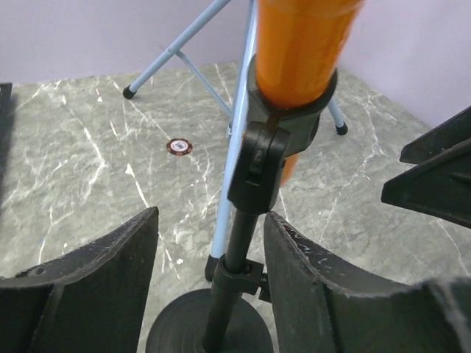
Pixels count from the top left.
Reading this image like a line of Arabic text, which would you reach first, the orange microphone or the poker chip at (177, 146)? -> the orange microphone
From the camera's view, which side of the orange microphone faces away from the poker chip at (177, 146), left or right, so a sideways reach there won't hit the poker chip at (177, 146)? -> right
